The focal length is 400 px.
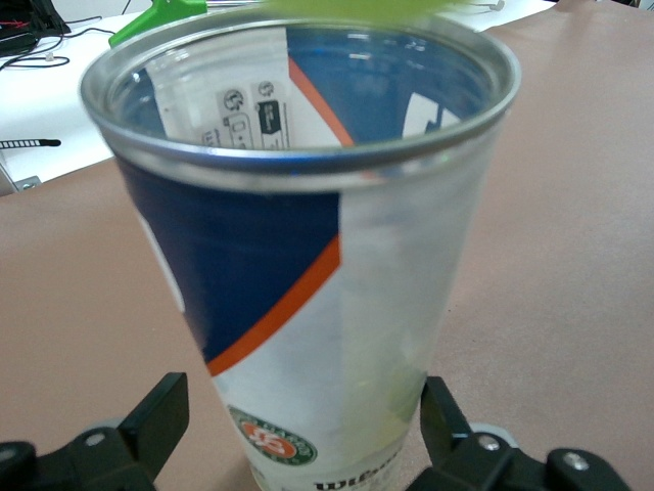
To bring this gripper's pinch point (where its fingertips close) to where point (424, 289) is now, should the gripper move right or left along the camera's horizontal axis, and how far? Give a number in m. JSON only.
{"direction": "right", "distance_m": 0.053}

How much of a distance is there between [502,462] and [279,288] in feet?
0.255

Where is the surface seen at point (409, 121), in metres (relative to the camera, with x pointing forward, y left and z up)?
(0.106, -0.021, 0.035)

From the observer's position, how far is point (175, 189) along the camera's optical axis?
0.055 m

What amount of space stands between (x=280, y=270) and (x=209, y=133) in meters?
0.054

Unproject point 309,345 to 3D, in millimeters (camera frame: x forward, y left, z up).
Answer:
(73, 4, -18)

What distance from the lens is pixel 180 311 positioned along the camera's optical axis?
292 millimetres

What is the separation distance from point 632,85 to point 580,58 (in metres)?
0.118

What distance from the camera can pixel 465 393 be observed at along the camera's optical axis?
0.242m

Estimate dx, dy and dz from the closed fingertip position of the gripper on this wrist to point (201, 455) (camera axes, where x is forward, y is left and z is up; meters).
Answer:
(0.055, 0.061, -0.053)

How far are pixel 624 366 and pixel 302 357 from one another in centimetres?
26.7

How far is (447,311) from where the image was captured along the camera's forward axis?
0.942ft

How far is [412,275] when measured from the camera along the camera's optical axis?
71 millimetres

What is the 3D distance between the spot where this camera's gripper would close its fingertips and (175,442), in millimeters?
51

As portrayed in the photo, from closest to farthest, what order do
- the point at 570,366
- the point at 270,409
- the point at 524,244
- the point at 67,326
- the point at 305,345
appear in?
the point at 305,345, the point at 270,409, the point at 570,366, the point at 67,326, the point at 524,244

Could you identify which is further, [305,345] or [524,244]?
[524,244]

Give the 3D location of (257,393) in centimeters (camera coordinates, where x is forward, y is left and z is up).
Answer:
(9.1, 1.7, -3.3)

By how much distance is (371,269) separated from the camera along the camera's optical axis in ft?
0.205

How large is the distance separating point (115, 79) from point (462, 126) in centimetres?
6.1

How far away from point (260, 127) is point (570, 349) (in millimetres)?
256

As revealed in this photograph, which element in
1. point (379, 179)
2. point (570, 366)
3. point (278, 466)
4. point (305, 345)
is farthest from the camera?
point (570, 366)

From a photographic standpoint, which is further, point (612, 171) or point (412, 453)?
point (612, 171)

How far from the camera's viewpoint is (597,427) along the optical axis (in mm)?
225

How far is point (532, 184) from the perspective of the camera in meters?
0.399

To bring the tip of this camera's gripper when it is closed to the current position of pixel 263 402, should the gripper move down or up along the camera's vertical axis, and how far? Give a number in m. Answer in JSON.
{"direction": "up", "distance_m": 0.026}

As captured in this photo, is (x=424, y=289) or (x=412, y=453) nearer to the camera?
(x=424, y=289)

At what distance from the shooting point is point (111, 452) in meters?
0.101
